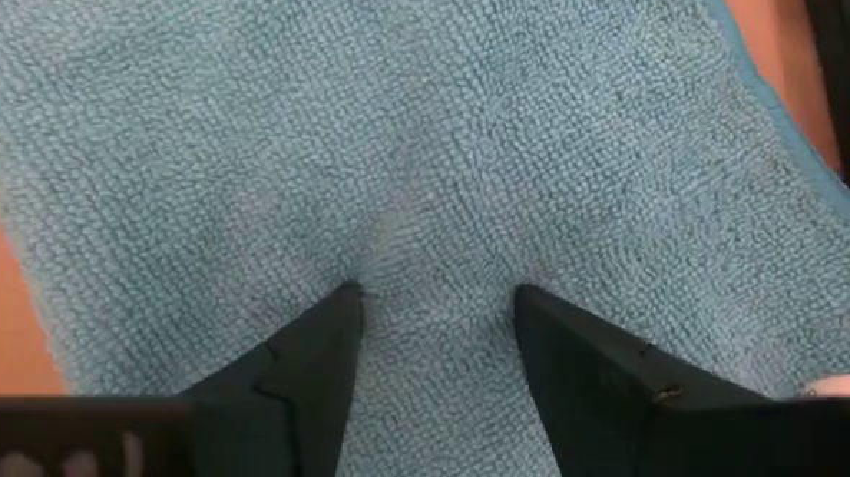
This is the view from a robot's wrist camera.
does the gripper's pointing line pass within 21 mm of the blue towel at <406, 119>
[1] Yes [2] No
[2]
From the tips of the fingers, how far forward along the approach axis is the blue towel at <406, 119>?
13 mm
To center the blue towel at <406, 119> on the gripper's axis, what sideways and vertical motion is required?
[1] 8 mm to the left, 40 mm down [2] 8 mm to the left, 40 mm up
[2]
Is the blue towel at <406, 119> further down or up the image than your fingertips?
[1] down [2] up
[2]
